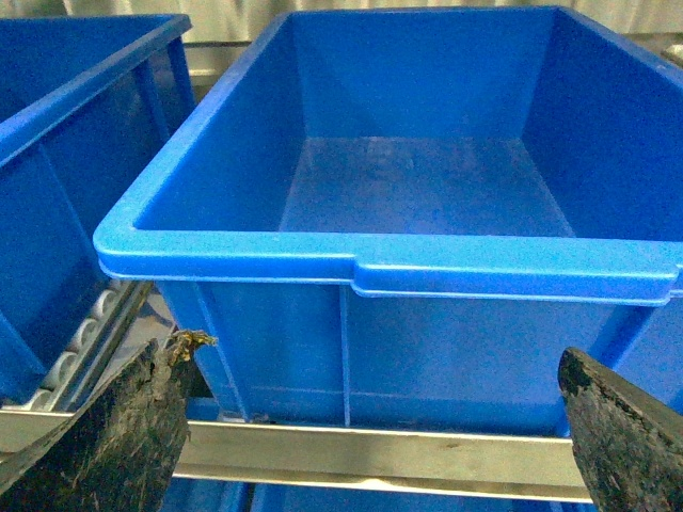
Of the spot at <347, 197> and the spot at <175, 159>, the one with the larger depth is the spot at <347, 197>.
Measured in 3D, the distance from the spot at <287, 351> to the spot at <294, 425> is 86 mm.
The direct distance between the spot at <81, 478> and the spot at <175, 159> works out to 196 mm.
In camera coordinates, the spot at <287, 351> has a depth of 230 mm.
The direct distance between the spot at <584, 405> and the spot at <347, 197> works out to 442 mm.
